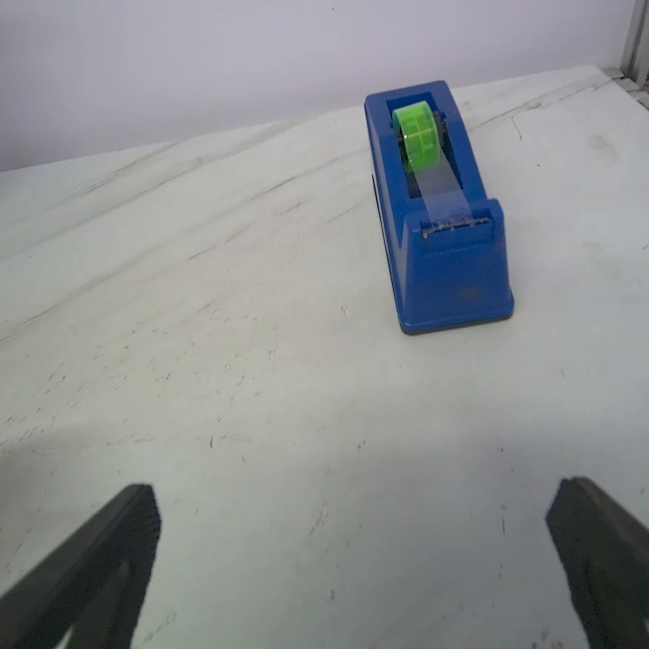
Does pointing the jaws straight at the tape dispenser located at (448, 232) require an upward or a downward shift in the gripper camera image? up
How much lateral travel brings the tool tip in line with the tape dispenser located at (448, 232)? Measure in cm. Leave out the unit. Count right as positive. 4.3
